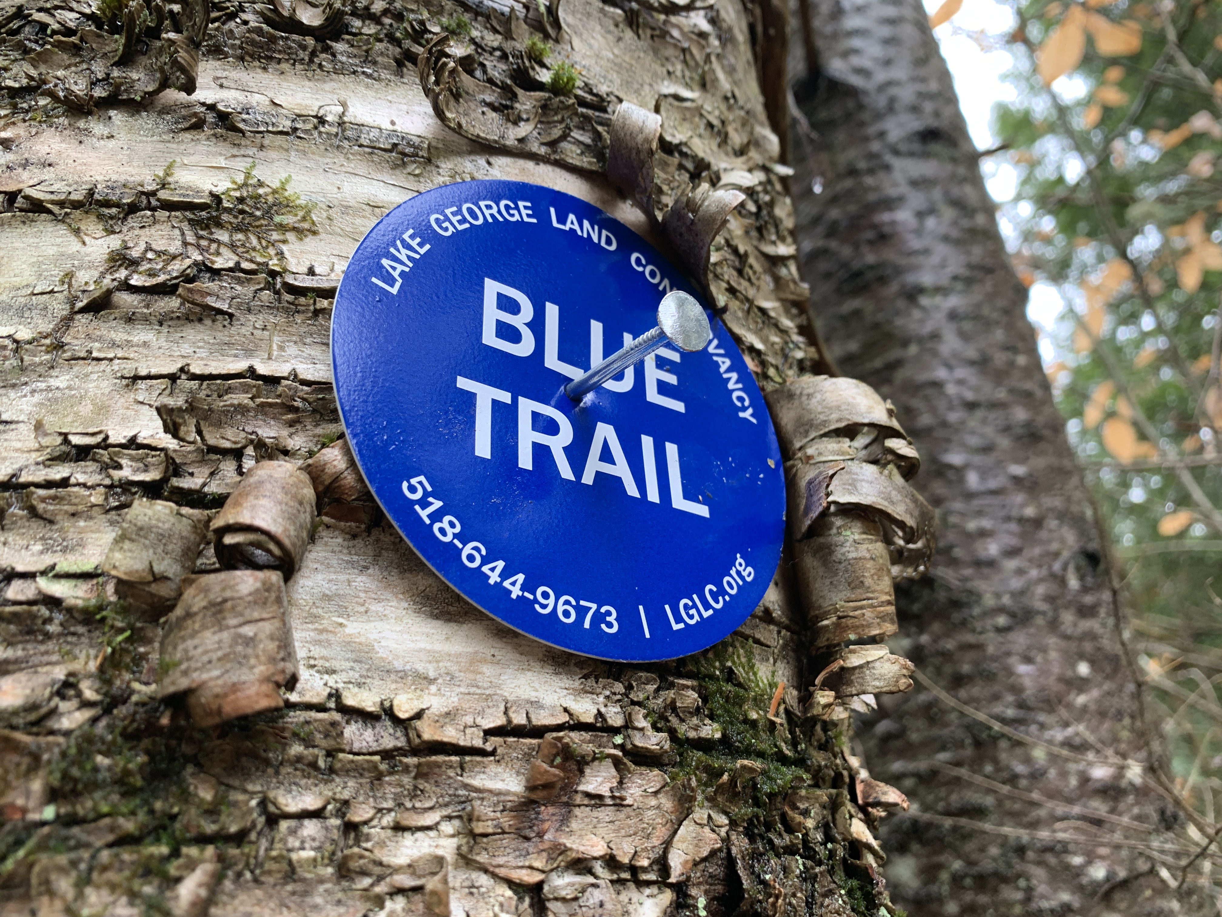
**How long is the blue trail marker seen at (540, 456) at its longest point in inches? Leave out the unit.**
3.0

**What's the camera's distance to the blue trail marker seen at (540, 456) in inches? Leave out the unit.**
6.0

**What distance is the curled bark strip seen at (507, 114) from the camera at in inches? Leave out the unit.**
7.0

